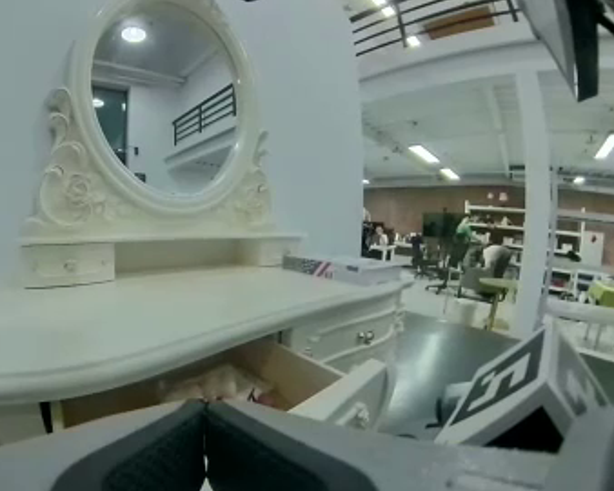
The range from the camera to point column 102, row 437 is 55 millimetres.
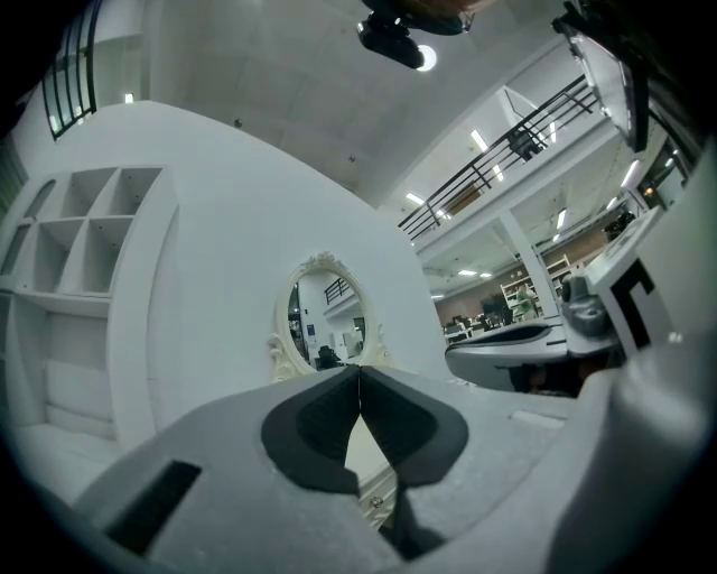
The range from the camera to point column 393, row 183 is 4673 millimetres.
